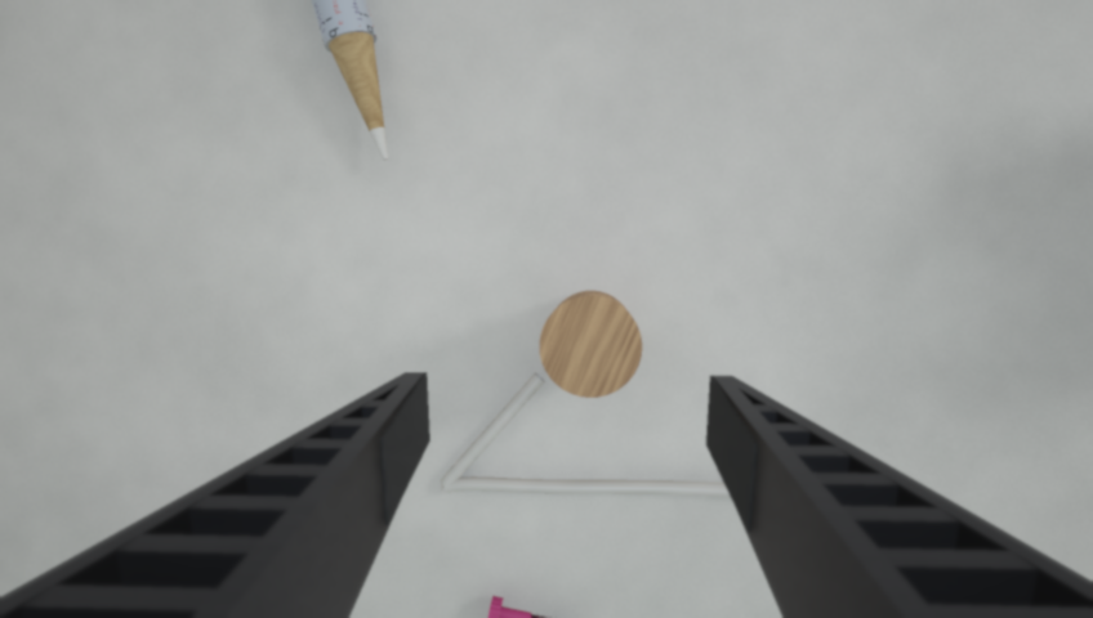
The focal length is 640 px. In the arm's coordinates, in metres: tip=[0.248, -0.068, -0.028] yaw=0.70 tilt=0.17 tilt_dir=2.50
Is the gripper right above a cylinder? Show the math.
Cylinder: pixel (590, 345)
Going straight down, the gripper lands at: (571, 382)
Error right in the picture ≈ 0.005 m
Error up in the picture ≈ 0.010 m
Picture right, in the arm's axes = (cos(yaw), sin(yaw)) = (cos(0.70), sin(0.70)) = (0.765, 0.644)
Picture up, in the arm's axes = (-sin(yaw), cos(yaw)) = (-0.644, 0.765)
Move = error right × picture right + error up × picture up = 0.005 × (0.765, 0.644) + 0.010 × (-0.644, 0.765) = (-0.003, 0.011) m
Goal = tip + move = (0.248, -0.068) + (-0.003, 0.011) = (0.245, -0.057) m
Length of the move = √((-0.003)² + 0.011²) = 0.011 m
Lined up (within 0.02 m)? 0.011 < 0.02, so yes
